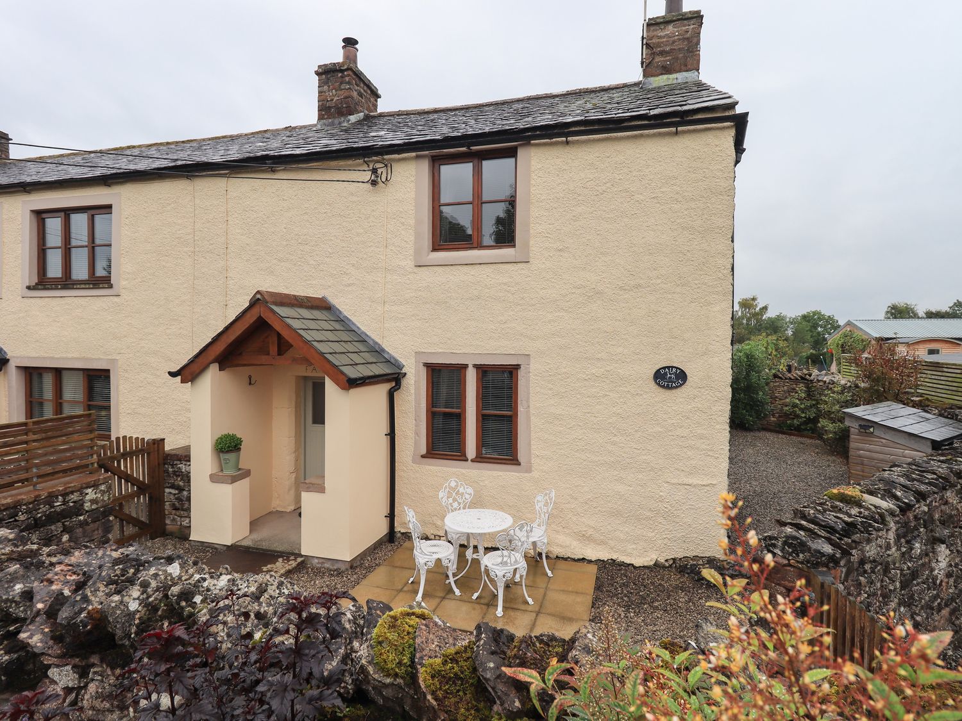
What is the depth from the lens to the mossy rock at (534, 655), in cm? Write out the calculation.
Edge pixels: (508, 653), (567, 653)
Real size across the line of sight ≈ 33.9 cm
Size in pixels = 567 - 508 = 59 px
Focal length ≈ 480 px
Depth = focal length · real size / size in pixels = 480 · 33.9 / 59 = 275.8 cm
